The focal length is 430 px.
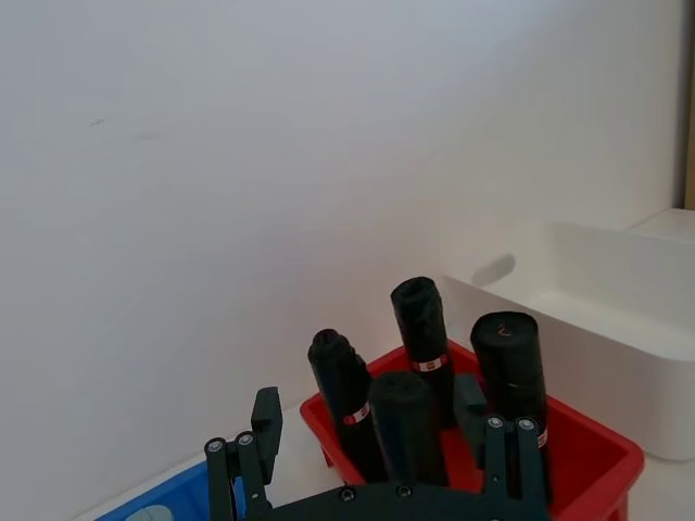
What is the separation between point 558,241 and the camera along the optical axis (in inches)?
22.82

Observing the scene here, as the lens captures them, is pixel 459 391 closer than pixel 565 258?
Yes

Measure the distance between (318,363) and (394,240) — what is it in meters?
0.25

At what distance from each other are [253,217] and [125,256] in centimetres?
13.1

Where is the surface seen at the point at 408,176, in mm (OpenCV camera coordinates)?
(75, -98, 540)

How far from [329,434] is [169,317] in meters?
0.20

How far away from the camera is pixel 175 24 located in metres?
0.39

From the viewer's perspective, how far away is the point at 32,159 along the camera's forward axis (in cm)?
36.4

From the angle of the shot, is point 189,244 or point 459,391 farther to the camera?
point 189,244

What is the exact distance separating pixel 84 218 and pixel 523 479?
1.335ft

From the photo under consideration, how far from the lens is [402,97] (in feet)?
1.68

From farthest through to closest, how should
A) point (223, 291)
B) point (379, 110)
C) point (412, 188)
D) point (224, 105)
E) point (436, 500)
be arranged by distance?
point (412, 188) → point (379, 110) → point (223, 291) → point (224, 105) → point (436, 500)

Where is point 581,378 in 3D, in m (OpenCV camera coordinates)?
(0.206, 0.110, 0.378)

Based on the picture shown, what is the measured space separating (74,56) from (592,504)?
517 mm

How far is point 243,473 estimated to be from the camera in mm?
147

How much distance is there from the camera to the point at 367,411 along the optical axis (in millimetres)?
364

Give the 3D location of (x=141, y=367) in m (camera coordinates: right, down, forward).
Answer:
(-0.216, 0.118, 0.443)

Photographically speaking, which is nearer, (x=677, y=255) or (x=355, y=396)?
(x=355, y=396)

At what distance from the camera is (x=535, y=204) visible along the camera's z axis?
651mm

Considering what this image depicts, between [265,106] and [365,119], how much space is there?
0.388 feet

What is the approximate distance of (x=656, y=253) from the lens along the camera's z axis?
47.1 centimetres

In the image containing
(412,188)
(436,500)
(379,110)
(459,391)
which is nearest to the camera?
(436,500)

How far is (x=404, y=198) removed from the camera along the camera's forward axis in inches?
21.41
